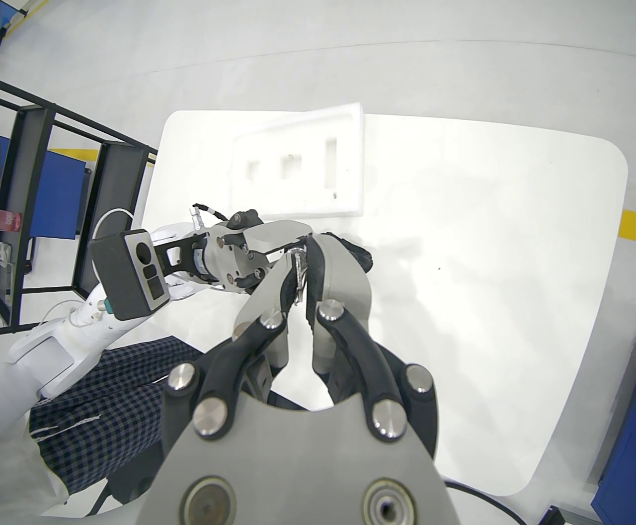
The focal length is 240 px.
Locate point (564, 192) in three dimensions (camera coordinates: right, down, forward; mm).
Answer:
(403, -91, 339)

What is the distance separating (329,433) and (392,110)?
132.5 centimetres

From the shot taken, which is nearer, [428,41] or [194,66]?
[428,41]

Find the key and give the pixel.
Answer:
[299, 276]

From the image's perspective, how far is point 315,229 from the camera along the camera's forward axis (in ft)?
1.611

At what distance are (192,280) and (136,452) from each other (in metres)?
0.761

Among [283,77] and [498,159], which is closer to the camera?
[498,159]

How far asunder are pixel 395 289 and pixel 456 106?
102.3cm

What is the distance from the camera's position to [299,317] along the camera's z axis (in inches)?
19.37

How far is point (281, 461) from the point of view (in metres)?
0.051

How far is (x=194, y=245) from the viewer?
27.9 cm

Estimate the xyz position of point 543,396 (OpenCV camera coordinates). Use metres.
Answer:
(0.370, 0.232, 0.333)

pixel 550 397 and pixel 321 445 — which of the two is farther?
pixel 550 397

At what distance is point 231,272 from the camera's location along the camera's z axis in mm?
241

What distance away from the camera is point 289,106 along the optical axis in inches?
50.49

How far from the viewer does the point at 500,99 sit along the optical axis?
924 millimetres

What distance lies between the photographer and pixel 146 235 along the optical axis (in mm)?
204

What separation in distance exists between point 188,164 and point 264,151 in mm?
249
